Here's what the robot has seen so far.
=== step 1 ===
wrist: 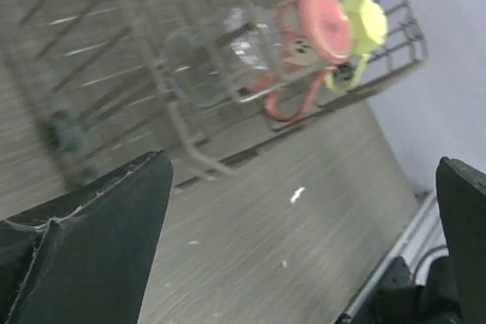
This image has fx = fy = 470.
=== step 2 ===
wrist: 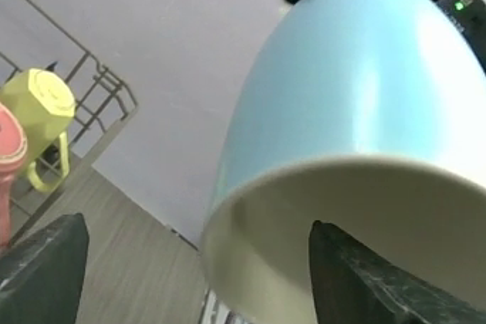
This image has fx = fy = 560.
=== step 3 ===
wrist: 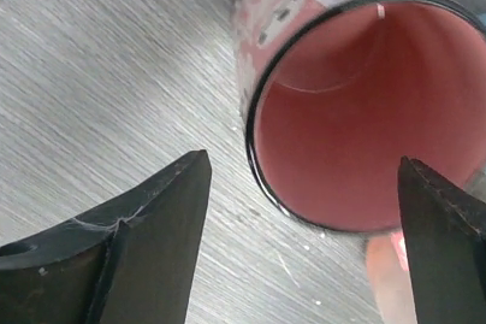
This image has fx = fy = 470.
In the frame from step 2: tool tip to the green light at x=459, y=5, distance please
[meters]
around 0.232 meters
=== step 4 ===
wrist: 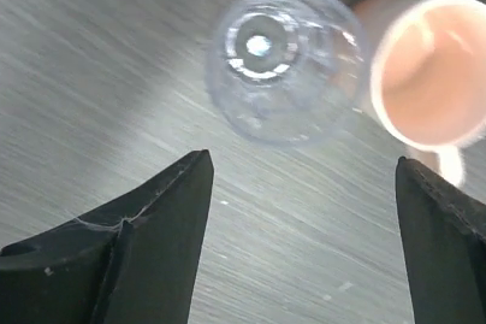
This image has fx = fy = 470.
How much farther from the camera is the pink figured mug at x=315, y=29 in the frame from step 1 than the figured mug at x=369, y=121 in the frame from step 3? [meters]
0.247 meters
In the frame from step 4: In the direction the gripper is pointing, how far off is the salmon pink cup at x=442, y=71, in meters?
around 0.146 meters
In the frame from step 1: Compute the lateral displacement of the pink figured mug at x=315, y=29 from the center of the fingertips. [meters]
right: 0.008 meters
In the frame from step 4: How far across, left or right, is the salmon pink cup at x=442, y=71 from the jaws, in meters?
right: 0.094 meters
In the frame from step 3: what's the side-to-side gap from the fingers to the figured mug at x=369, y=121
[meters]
right: 0.030 meters
